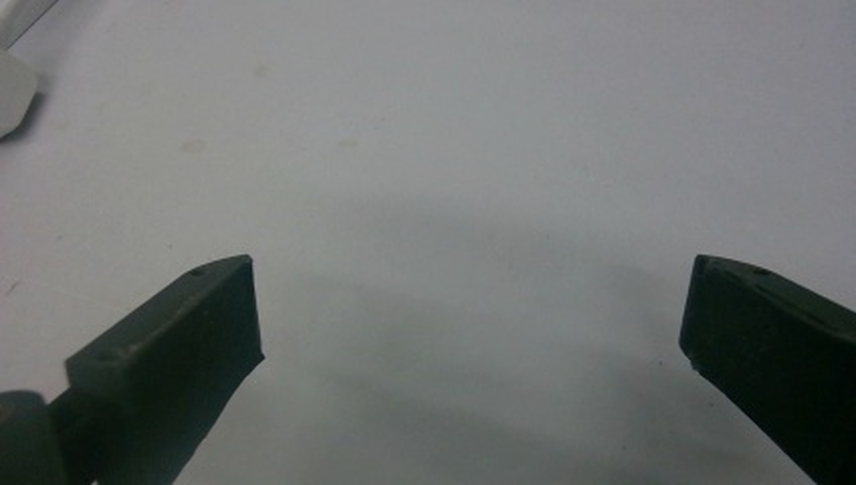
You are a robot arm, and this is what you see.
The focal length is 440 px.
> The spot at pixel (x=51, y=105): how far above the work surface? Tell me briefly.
Its height is 0 mm.
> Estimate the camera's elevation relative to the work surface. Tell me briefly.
The camera is at 116 mm.
